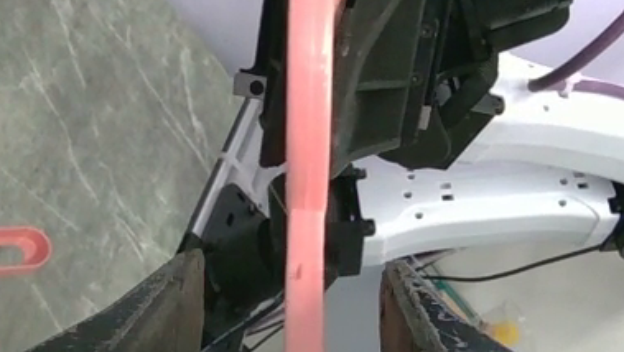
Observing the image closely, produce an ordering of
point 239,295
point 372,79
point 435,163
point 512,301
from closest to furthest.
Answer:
point 372,79
point 435,163
point 239,295
point 512,301

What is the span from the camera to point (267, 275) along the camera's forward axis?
0.557 m

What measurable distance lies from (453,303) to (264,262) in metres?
0.500

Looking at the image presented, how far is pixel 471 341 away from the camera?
9.7 cm

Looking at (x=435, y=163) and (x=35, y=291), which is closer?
(x=435, y=163)

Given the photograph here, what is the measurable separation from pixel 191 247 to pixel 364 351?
25.7 centimetres

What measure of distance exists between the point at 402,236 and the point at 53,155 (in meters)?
0.261

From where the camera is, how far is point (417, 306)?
0.366 feet

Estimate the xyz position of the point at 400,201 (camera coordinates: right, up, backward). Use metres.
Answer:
(0.066, -0.019, -0.525)

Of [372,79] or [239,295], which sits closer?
[372,79]

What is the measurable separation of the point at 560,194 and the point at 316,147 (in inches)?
16.05

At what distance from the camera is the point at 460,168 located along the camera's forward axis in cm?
52.9

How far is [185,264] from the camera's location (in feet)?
0.457

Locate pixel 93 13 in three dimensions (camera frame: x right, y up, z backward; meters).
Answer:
(-0.192, 0.142, -0.626)

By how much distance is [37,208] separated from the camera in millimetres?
488

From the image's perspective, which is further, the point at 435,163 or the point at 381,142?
the point at 435,163

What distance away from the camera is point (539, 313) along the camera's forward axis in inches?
44.81

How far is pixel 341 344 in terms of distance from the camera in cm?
72.0

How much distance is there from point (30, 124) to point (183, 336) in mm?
426

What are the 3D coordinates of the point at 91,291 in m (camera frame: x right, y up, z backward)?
(-0.154, -0.081, -0.494)

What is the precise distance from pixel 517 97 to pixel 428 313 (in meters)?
0.346

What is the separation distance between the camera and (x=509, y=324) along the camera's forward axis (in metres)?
1.028

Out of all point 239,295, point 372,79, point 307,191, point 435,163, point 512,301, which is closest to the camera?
point 307,191
